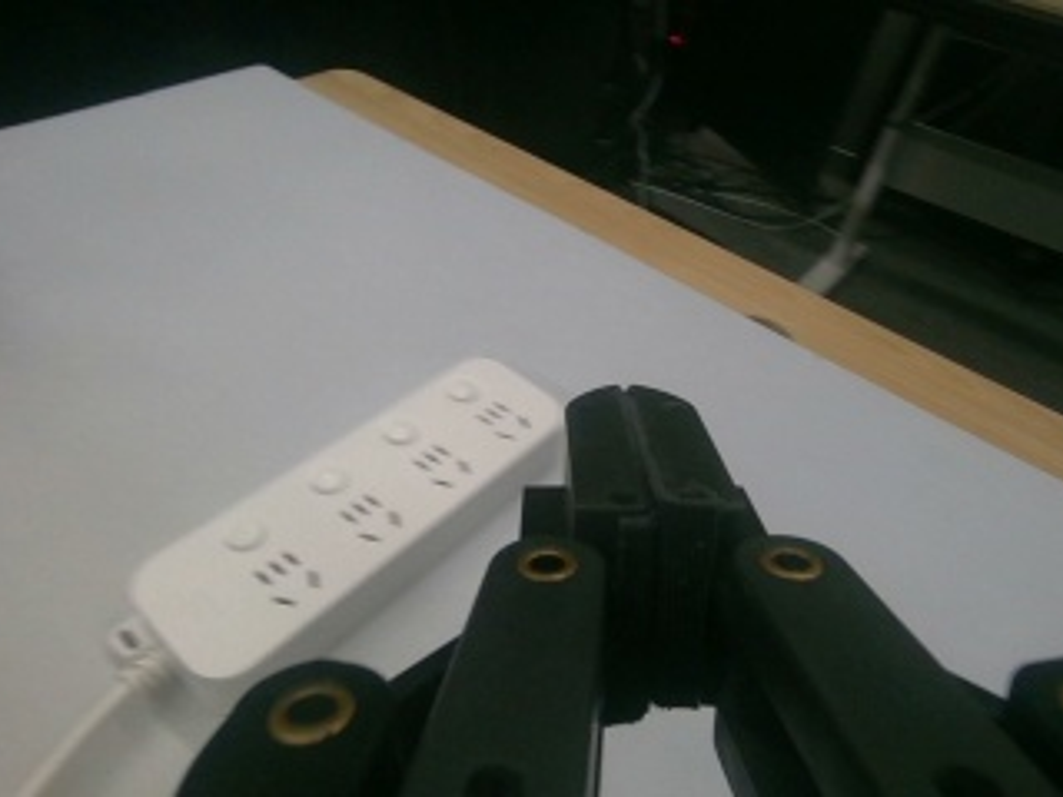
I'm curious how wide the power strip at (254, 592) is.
Close to 72 millimeters.
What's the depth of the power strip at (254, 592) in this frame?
283 millimeters or so.
